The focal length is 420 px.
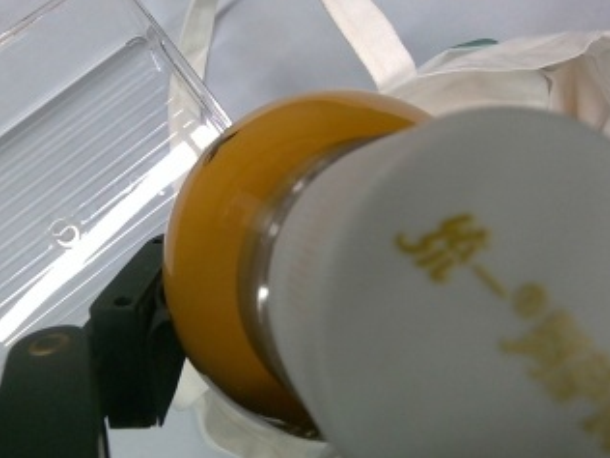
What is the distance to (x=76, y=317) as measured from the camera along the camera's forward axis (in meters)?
0.284

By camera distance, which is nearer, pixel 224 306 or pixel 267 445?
pixel 224 306

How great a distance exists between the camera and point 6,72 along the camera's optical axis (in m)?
0.268

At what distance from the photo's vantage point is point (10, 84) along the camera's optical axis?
0.269m

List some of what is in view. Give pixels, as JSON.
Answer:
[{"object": "clear plastic tray", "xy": [20, 190]}]

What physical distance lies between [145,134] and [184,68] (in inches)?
2.08

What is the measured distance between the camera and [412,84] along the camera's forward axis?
0.233 metres

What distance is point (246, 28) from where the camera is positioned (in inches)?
11.52

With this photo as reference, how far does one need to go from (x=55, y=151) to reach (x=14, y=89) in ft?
0.156

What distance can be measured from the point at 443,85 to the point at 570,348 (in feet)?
0.826

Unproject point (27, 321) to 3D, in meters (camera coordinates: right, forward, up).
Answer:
(-0.192, 0.279, -0.064)

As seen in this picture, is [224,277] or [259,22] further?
[259,22]

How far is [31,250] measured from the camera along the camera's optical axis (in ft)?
0.908

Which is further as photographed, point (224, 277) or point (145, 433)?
point (145, 433)

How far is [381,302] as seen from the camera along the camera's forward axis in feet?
0.155

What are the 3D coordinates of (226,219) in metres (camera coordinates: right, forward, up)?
(-0.015, 0.079, 0.002)

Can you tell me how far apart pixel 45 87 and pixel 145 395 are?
272 millimetres

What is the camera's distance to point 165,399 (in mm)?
86
